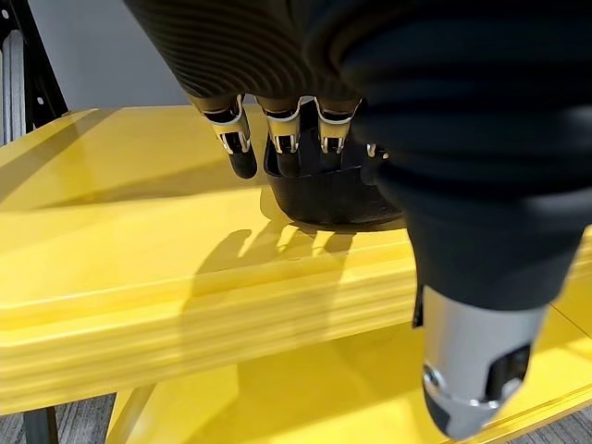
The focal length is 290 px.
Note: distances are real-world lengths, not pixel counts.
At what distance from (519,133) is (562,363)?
676mm

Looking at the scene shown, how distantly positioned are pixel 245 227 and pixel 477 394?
140 mm

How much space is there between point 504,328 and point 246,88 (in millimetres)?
94

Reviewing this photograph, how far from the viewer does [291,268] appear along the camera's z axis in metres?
0.138

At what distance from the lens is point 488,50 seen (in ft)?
0.137

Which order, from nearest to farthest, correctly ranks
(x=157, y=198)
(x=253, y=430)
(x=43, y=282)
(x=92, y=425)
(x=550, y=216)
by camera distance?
(x=550, y=216) < (x=43, y=282) < (x=157, y=198) < (x=253, y=430) < (x=92, y=425)

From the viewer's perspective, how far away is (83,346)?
110 mm

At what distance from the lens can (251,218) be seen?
18.6 centimetres

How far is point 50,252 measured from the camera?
0.487 ft

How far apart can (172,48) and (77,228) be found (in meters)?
0.143

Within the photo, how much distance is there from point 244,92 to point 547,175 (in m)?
0.084

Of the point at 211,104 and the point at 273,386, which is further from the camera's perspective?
the point at 273,386

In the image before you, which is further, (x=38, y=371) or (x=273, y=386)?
(x=273, y=386)

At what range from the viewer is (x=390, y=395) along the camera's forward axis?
0.445m

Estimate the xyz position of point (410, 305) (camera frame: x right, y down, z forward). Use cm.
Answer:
(6.0, 3.7, 16.1)

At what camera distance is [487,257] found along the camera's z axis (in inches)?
2.13

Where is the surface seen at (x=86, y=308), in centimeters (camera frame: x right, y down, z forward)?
(-8.5, 2.8, 11.5)

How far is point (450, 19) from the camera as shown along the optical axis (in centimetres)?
4.2

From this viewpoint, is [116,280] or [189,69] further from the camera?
[116,280]

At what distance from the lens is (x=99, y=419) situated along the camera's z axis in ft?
1.933

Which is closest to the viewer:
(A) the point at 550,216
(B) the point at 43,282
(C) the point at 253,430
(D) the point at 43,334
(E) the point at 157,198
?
(A) the point at 550,216

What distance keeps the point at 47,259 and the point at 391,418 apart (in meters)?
0.449

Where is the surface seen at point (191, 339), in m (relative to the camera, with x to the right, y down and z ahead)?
(-0.048, 0.043, 0.125)
